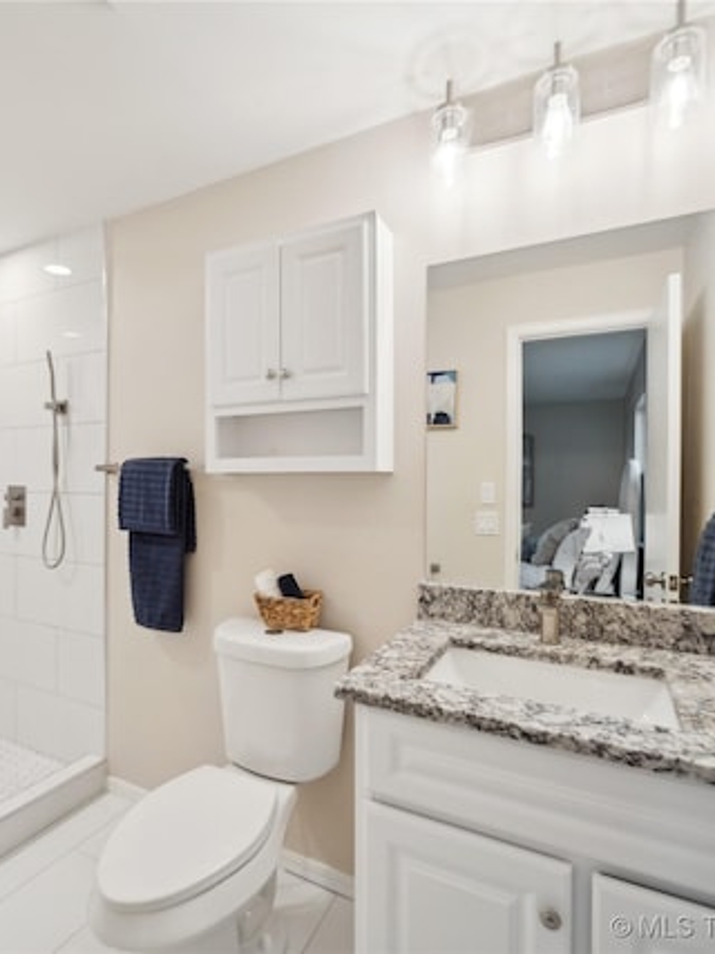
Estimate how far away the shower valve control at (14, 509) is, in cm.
229.9
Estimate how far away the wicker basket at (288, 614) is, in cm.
152.4
